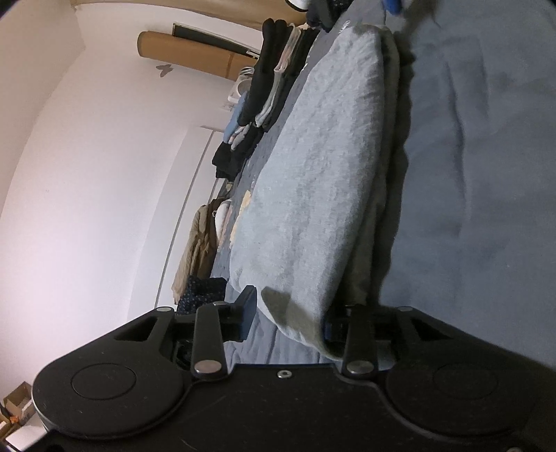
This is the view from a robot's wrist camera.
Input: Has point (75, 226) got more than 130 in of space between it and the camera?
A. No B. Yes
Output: A.
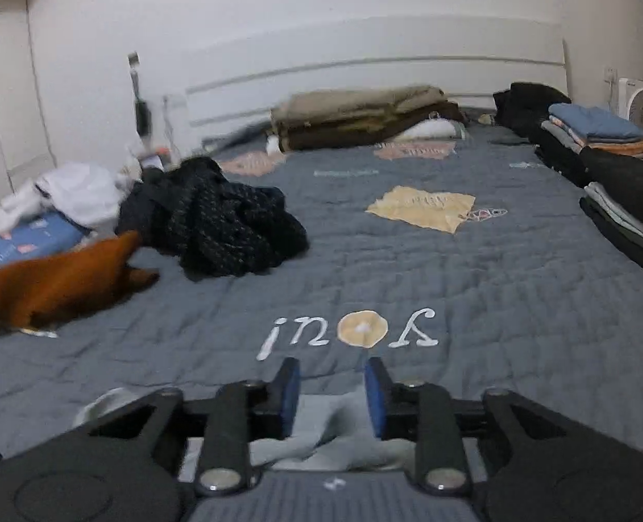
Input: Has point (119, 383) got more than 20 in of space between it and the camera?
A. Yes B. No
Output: B.
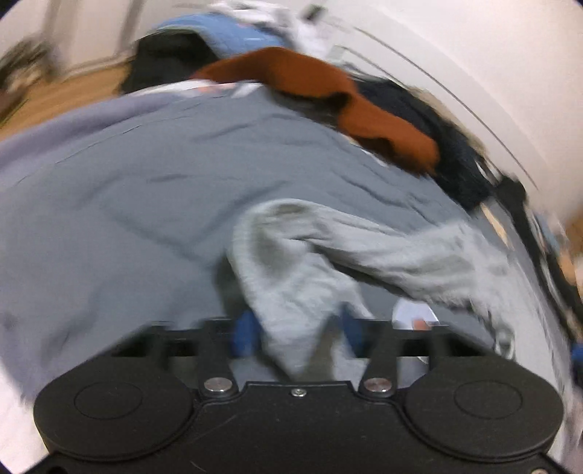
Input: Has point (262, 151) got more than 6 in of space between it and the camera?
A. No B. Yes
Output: B.
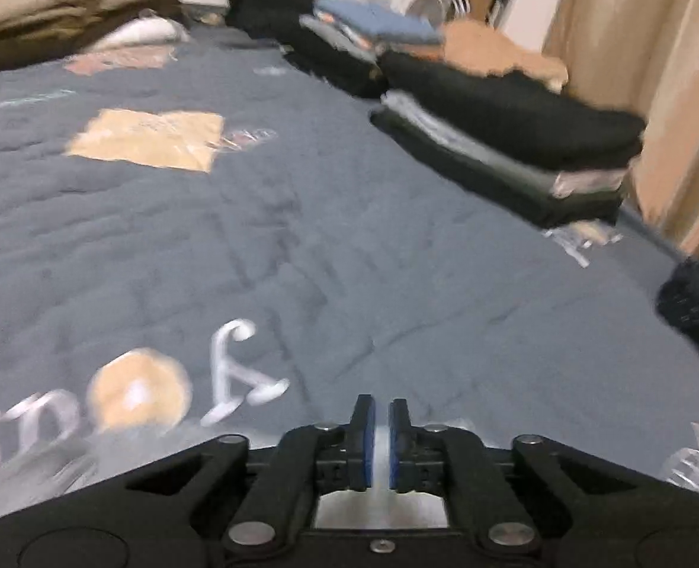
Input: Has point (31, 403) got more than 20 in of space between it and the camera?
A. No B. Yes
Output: A.
